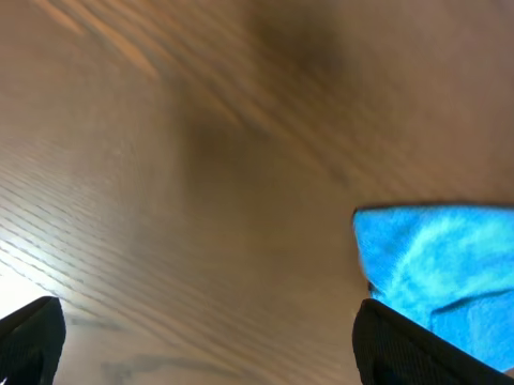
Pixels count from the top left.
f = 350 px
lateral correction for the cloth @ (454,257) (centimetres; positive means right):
23.2
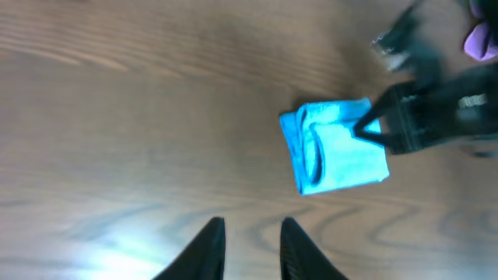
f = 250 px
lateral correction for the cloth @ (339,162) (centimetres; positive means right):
12.8
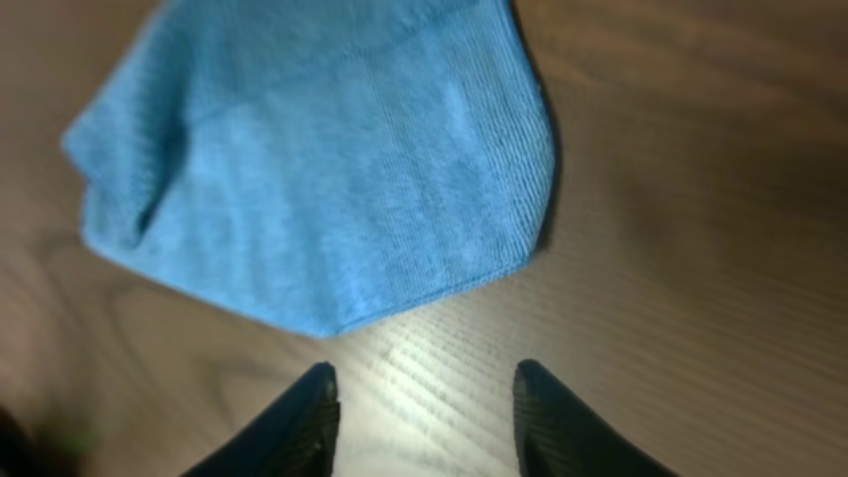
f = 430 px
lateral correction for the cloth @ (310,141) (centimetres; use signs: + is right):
-5.9
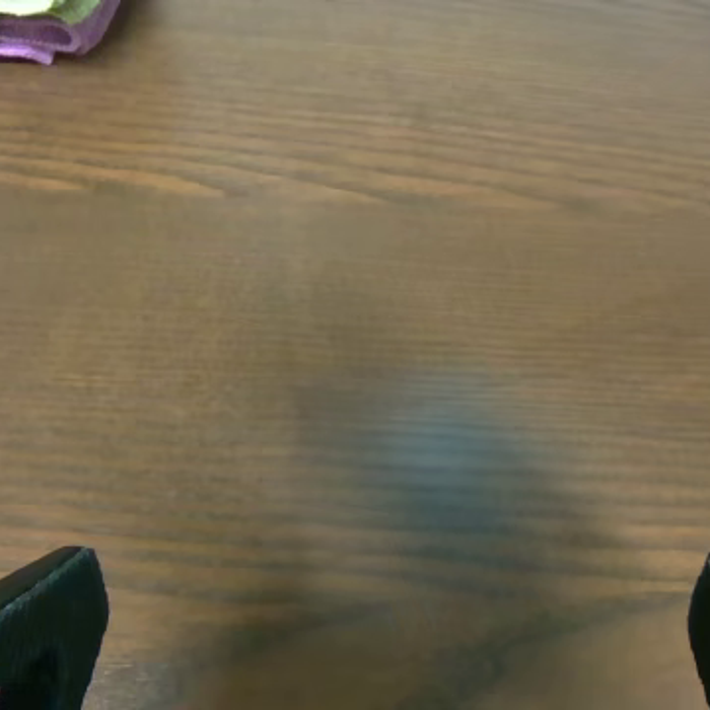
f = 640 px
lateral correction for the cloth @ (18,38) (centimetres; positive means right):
-19.1
